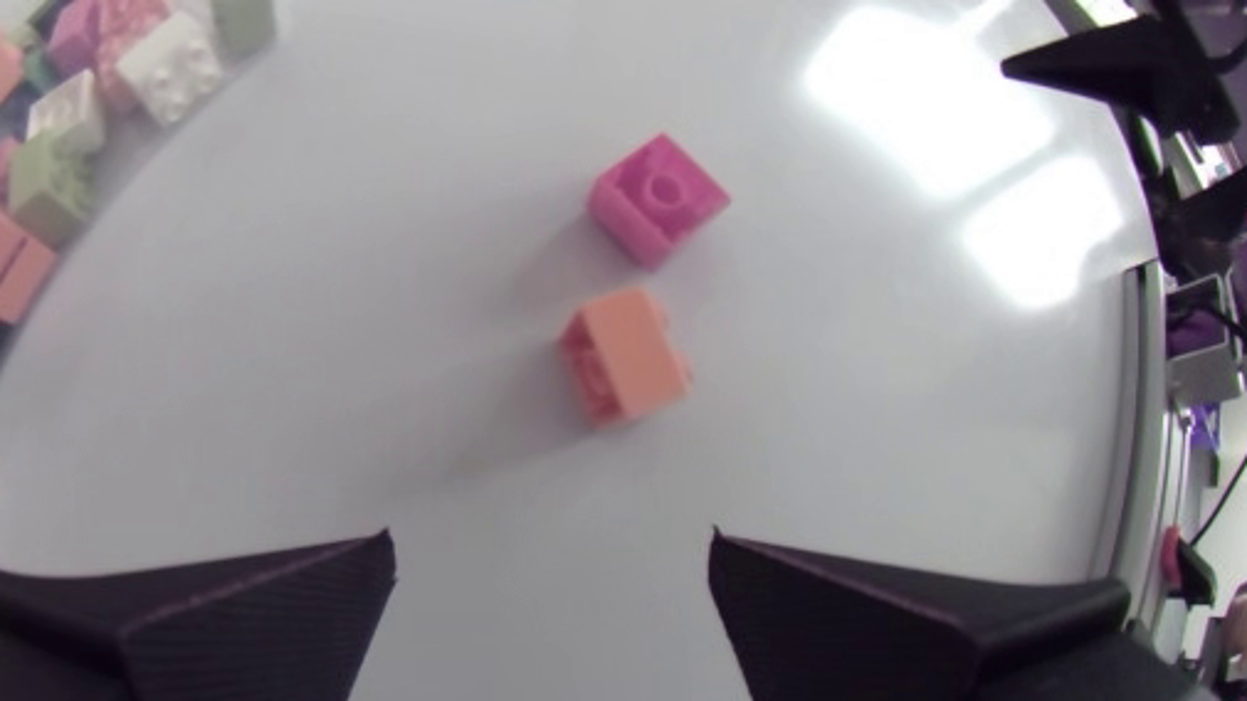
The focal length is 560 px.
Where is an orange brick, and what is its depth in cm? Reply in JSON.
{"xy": [625, 354], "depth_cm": 13.8}
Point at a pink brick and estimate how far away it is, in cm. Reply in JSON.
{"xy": [663, 196], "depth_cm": 16.5}
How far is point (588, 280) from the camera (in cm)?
17.3
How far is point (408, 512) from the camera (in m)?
0.154
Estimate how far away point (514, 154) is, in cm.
17.7
